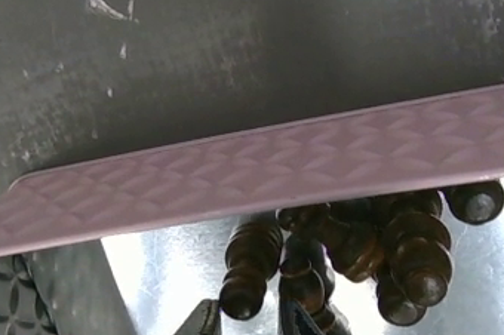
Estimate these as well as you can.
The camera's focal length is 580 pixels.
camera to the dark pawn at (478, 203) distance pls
Roughly 12.0 centimeters

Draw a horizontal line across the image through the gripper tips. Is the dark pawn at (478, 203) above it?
Yes

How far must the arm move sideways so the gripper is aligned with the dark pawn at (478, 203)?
4.8 centimeters right

